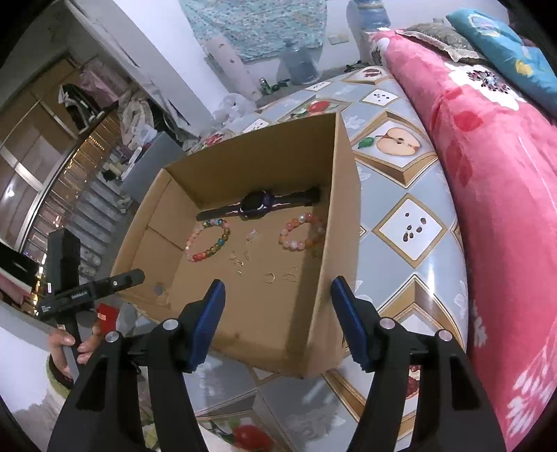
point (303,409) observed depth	16 centimetres.
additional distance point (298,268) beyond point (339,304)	14 centimetres.
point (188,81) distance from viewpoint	138 centimetres.
